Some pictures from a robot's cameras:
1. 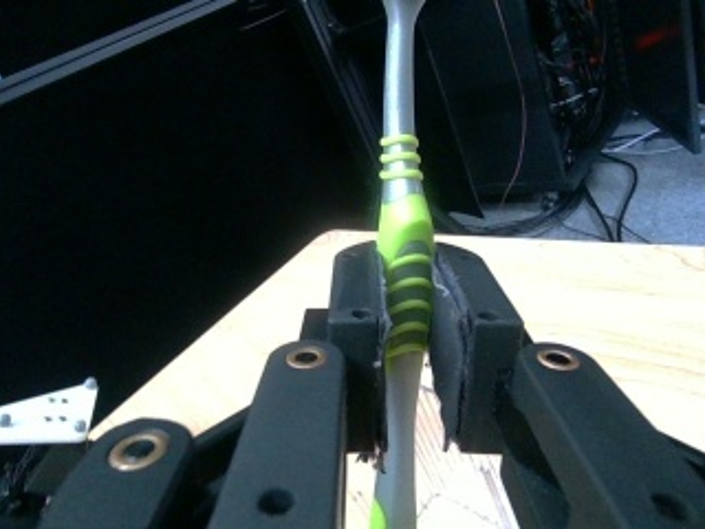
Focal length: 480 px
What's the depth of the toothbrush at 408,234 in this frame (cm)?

9.7

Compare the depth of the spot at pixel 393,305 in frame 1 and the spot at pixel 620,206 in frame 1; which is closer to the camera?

spot at pixel 393,305 in frame 1

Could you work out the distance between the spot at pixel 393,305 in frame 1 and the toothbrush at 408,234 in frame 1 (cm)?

1.5

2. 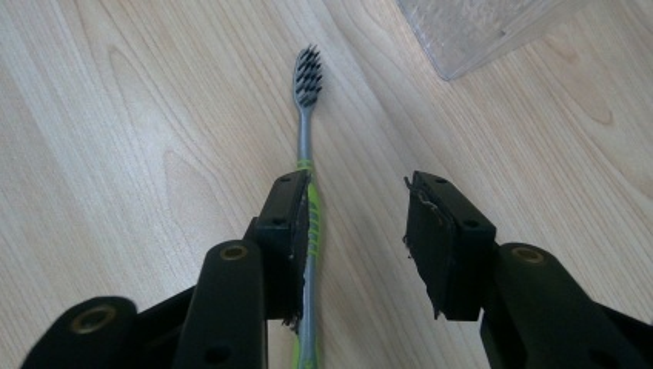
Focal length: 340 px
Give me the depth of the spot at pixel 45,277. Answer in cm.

15.2

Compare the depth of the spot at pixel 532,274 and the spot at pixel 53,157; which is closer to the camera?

spot at pixel 532,274

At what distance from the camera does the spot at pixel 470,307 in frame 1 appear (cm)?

7.9

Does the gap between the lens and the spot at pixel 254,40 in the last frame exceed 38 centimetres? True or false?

False.

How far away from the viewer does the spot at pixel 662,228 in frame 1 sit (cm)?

131.4

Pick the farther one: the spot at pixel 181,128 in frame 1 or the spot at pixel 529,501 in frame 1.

spot at pixel 181,128 in frame 1

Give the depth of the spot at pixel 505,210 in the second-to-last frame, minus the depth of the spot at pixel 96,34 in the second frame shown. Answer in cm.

156.5

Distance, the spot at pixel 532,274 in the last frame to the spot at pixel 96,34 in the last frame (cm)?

20.6

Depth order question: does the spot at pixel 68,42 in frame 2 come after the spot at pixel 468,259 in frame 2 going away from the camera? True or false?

True.

